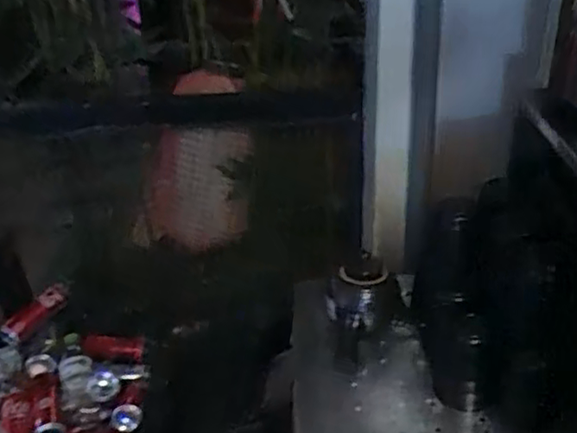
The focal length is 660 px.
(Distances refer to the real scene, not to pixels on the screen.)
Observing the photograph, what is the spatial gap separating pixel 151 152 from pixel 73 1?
360 millimetres

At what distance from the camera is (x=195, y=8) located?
1.59 metres

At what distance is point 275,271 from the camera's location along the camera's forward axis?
60.58 inches

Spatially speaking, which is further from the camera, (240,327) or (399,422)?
(240,327)

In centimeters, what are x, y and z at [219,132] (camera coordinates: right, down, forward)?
(-14.5, -17.7, 141.4)

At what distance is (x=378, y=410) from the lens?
33.51 inches

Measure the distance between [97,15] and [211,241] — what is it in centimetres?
56.2

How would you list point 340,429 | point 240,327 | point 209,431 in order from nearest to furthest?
point 340,429
point 209,431
point 240,327

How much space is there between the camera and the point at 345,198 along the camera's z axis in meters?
1.54

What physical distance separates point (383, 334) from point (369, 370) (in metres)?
0.08

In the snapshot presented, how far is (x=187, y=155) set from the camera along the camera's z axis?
1.49 m

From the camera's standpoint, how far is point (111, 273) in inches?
68.89

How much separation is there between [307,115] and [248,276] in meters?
0.41

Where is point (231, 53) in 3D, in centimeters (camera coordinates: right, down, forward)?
(-12.9, -36.9, 150.9)

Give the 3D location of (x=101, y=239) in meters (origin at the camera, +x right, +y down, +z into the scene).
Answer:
(-0.480, 0.060, 1.737)

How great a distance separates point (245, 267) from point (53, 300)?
430mm

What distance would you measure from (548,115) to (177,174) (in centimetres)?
91.1

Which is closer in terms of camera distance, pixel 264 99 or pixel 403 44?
pixel 403 44

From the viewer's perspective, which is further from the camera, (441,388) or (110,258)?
(110,258)

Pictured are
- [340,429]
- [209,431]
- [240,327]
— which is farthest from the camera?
[240,327]

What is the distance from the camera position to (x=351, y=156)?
1.44 meters

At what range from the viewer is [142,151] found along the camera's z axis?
1.56m

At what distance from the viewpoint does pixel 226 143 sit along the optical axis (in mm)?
1416
